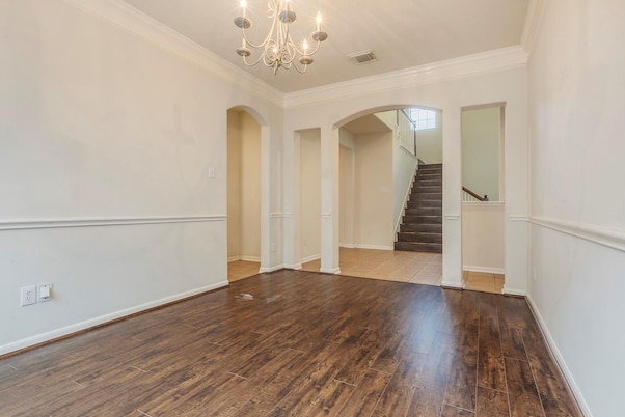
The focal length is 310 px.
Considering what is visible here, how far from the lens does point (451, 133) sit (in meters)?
3.80

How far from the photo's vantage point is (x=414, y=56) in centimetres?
364

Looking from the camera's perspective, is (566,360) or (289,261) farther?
(289,261)

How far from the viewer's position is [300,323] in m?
2.69

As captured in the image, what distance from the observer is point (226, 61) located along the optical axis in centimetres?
381

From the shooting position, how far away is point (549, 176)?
2.34m

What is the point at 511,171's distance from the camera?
137 inches

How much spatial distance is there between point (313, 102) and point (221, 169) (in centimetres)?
189

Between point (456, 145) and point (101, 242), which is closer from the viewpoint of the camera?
point (101, 242)

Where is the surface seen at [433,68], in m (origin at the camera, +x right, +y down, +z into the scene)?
(1.54, -1.78, 3.86)

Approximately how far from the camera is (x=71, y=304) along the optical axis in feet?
8.05

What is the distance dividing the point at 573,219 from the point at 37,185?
3.53 meters

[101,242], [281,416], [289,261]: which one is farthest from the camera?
[289,261]

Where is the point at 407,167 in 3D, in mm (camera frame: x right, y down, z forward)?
(2602, -1124, 8339)

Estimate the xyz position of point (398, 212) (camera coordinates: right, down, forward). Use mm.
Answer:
(2078, 86, 7404)

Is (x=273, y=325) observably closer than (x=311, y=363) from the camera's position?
No

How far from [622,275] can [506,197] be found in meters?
2.64

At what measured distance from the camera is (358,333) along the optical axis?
2.46 meters

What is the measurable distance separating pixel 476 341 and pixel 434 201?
5753 mm

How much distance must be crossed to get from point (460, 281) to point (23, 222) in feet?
13.9

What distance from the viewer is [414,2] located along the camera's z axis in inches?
105

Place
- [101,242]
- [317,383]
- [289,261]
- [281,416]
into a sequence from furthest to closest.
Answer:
1. [289,261]
2. [101,242]
3. [317,383]
4. [281,416]

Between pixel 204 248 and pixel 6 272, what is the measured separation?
5.61 ft
